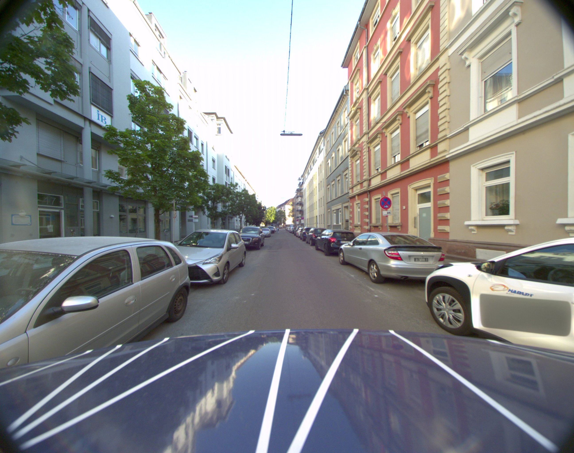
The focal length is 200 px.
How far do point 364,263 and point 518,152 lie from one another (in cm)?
533

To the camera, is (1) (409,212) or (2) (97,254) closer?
(2) (97,254)

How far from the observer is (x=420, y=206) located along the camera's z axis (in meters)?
10.2

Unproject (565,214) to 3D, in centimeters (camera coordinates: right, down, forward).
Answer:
(664, -34, 482)

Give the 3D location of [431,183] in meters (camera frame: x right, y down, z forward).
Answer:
(6.43, -2.02, 9.04)

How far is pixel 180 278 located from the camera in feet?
11.5

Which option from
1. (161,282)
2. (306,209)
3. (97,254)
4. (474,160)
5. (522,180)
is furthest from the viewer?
(306,209)

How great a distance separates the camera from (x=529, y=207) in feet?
18.1

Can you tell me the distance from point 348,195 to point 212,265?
57.6 feet

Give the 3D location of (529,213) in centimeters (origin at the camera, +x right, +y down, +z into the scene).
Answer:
(661, -41, 552)

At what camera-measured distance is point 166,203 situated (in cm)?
796

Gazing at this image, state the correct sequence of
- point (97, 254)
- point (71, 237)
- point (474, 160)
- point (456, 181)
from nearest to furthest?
point (97, 254) → point (474, 160) → point (456, 181) → point (71, 237)

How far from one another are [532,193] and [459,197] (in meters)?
2.28

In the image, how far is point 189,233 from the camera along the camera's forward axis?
23540mm

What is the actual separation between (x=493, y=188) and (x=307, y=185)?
150ft

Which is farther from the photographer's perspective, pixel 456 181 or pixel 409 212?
pixel 409 212

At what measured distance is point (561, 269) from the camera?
1.87 metres

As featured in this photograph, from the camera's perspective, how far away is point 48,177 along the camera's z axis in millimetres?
7634

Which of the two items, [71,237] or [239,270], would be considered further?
[71,237]

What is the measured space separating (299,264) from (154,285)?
257 inches

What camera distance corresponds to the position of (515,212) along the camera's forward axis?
5812 millimetres

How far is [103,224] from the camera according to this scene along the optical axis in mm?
11211

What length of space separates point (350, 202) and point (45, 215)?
20.4 meters
